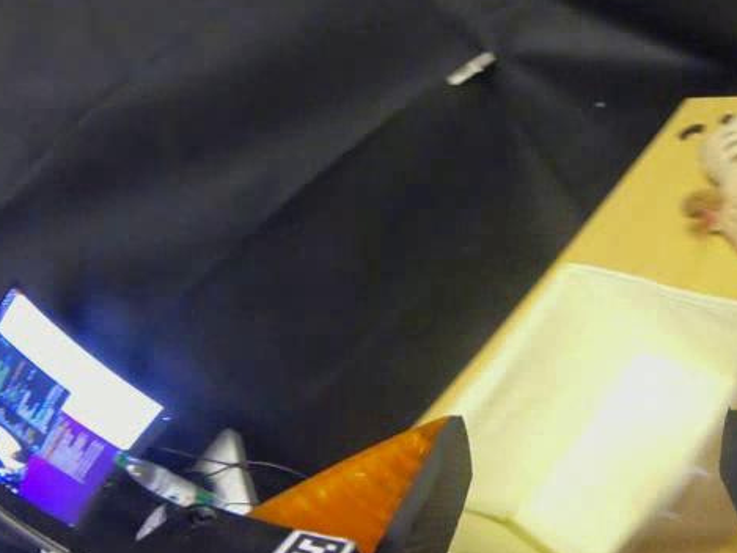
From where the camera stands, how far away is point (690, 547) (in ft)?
0.85

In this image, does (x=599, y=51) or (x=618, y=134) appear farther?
(x=618, y=134)

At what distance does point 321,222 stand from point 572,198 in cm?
56.8

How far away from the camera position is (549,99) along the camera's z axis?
3.266 ft

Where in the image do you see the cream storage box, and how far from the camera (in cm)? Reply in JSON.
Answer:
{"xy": [613, 415], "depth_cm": 44.9}

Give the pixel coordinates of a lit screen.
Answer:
(47,409)

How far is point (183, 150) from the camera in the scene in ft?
2.94

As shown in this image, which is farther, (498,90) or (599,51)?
(498,90)

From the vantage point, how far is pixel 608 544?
0.37 meters

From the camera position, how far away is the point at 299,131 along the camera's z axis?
3.097ft

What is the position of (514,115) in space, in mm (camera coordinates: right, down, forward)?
(302, -401, 1034)

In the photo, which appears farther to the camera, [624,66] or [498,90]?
[498,90]

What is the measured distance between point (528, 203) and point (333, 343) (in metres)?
0.54

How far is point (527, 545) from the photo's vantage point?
1.371 ft

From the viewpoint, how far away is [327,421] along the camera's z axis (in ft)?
3.52

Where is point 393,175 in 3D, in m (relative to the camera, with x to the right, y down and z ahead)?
(0.045, -0.227, 1.013)

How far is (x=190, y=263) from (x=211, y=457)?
0.48 meters

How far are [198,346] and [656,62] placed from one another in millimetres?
1083

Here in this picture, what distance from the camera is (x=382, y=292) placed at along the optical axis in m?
1.05
